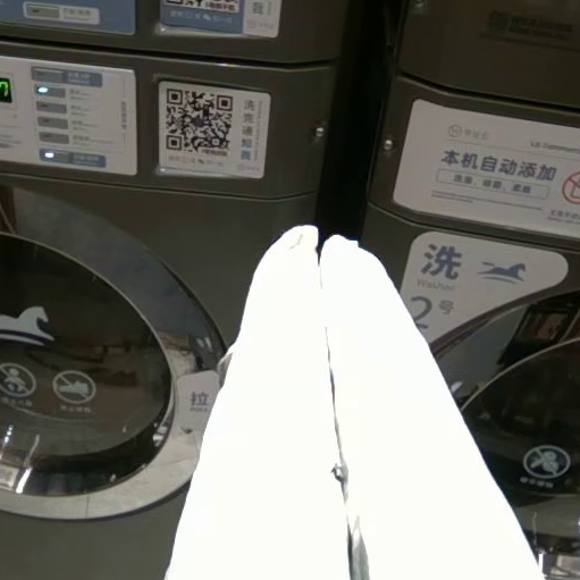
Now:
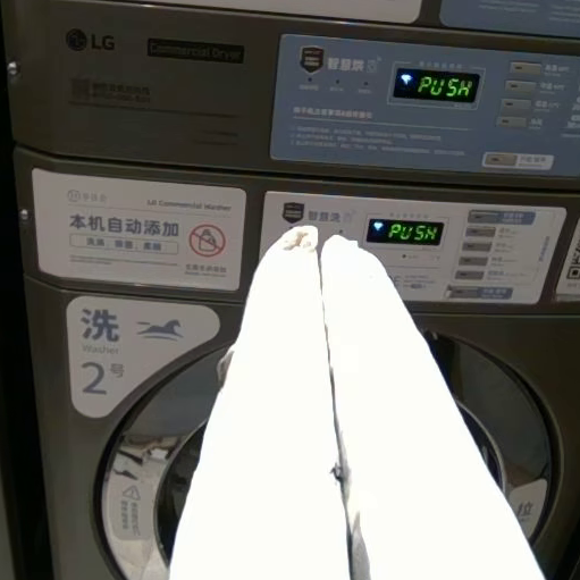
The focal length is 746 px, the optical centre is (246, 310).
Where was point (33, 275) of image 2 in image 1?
[382, 206]
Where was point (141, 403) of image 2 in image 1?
[455, 342]
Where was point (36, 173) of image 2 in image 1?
[418, 104]
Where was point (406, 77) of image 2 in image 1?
out of view
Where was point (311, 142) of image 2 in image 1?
out of view
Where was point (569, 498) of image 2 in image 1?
out of view
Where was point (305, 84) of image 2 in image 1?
out of view
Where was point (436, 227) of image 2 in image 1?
out of view
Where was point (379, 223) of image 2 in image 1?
out of view
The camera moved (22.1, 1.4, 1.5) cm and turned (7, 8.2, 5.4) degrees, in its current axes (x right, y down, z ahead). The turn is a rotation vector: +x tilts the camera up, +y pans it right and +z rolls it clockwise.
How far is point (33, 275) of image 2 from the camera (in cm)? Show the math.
Match in image 1: (382, 206)
Lens distortion: small
Corrected for the turn = (382, 206) rotated by (-7, -8.2, -5.4) degrees = (267, 292)
Shift in x = 267 − 33 = 234 px
Pixels from centre = 267 − 246 = 21 px
Depth = (focal length × move right − pixels from centre × move ahead) ÷ shift = (746 × 22.1 − 21 × 1.5) ÷ 234 = (16486.6 − 31.5) ÷ 234 = 16455.1 ÷ 234 = 70.3 cm
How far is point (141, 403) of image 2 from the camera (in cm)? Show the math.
Match in image 1: (455, 342)
Lens distortion: small
Corrected for the turn = (455, 342) rotated by (-7, -8.2, -5.4) degrees = (352, 417)
Shift in x = 352 − 141 = 211 px
Pixels from centre = 352 − 246 = 106 px
Depth = (focal length × move right − pixels from centre × move ahead) ÷ shift = (746 × 22.1 − 106 × 1.5) ÷ 211 = (16486.6 − 159) ÷ 211 = 16327.6 ÷ 211 = 77.4 cm
